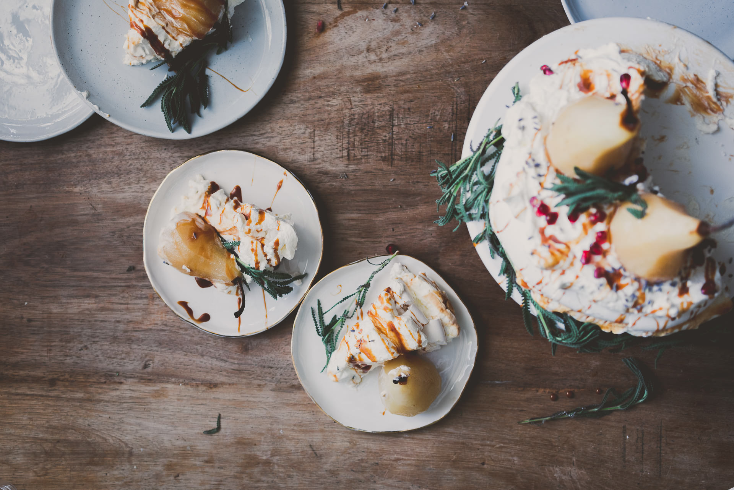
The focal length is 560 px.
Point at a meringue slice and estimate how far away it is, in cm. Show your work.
Location: (394, 326)
Edge pixels: (328, 372), (442, 292)
Size in the image = √((442 - 328)² + (372 - 292)²) = 139 px
True size ≈ 12.1 cm
Distance from the camera = focal length · true size / size in the image = 560 · 12.1 / 139 = 48.7 cm
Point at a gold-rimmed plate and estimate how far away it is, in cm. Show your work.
Location: (259, 193)
Edge pixels: (212, 333), (256, 155)
Size in the image = √((256 - 212)² + (333 - 155)²) = 183 px
True size ≈ 17.0 cm
Distance from the camera = focal length · true size / size in the image = 560 · 17.0 / 183 = 52.0 cm
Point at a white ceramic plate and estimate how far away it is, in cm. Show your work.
Location: (367, 391)
Edge pixels: (293, 328), (467, 380)
Size in the image = √((467 - 293)² + (380 - 328)²) = 182 px
True size ≈ 16.7 cm
Distance from the camera = focal length · true size / size in the image = 560 · 16.7 / 182 = 51.4 cm
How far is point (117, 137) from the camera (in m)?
0.545
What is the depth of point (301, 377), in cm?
52.4
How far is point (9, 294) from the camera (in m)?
0.571
